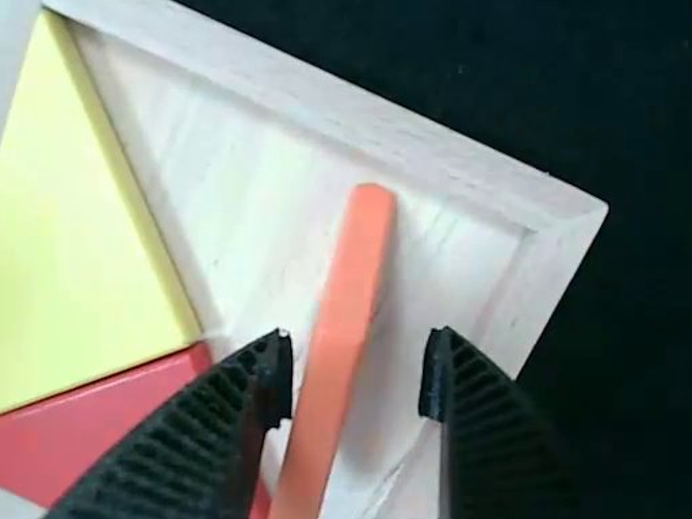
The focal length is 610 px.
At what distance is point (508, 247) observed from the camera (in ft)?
0.424

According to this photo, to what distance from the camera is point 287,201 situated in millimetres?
131

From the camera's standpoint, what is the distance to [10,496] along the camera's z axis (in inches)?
5.69

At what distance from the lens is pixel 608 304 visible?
0.133 metres

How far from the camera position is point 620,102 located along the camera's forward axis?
125 mm

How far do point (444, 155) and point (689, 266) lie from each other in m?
0.057

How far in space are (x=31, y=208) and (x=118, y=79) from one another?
34 mm

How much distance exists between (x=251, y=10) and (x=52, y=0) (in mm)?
40

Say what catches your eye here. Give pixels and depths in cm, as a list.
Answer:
- red triangle (85, 434): 14.1 cm
- yellow triangle (58, 254): 13.3 cm
- square wooden tray (316, 106): 12.6 cm

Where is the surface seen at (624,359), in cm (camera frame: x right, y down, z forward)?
(6.1, 2.2, 13.5)

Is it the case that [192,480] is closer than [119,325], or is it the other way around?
[192,480]

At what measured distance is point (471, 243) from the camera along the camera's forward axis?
13.0 centimetres

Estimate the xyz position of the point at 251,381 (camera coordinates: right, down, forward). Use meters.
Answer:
(-0.017, 0.022, 0.110)

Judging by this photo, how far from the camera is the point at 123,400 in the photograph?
139mm

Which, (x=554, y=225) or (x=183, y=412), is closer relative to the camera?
(x=183, y=412)

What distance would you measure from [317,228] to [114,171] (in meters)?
0.044

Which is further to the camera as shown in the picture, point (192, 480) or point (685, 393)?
point (685, 393)

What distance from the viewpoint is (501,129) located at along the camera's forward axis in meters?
0.126
